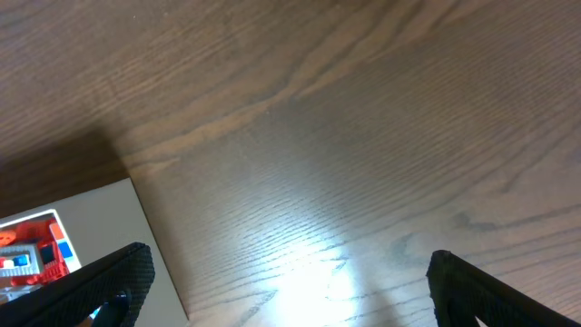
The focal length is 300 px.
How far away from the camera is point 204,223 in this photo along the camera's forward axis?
32.7 centimetres

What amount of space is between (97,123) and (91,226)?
11.9 cm

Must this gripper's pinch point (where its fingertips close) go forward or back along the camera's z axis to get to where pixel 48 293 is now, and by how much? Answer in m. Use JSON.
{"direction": "back", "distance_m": 0.029}

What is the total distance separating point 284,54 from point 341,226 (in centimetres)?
18.8

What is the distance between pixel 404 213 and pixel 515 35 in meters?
0.20

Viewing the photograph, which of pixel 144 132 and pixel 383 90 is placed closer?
pixel 383 90

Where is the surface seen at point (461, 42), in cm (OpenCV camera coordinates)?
(16.4, -11.3, 27.6)

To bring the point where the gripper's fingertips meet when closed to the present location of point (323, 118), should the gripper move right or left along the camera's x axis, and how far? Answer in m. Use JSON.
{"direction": "right", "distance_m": 0.036}

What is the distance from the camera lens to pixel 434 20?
0.900 ft

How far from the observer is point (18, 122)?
32.2cm

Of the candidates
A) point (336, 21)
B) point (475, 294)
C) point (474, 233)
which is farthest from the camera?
point (474, 233)

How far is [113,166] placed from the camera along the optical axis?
1.061 ft

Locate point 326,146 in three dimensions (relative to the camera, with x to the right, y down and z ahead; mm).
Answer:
(40, -16, 303)

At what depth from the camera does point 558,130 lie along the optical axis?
0.927 feet

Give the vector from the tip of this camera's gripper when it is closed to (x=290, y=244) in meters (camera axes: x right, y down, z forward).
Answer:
(0.004, 0.056, 0.229)

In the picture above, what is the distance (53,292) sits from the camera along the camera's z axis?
0.07 m

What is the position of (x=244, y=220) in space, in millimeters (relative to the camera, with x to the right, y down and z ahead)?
(-47, 64, 323)

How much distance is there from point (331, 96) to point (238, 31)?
0.11 metres

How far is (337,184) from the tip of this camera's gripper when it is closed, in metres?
0.22

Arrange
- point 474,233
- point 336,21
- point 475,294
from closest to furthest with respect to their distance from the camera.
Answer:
point 475,294
point 336,21
point 474,233

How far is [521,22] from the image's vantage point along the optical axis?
0.883ft

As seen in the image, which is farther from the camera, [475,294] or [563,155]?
[563,155]

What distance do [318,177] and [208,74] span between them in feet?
0.51

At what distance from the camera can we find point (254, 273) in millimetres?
334

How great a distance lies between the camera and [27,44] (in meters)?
0.31

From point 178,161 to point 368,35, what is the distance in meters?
0.23

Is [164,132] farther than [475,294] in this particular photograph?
Yes
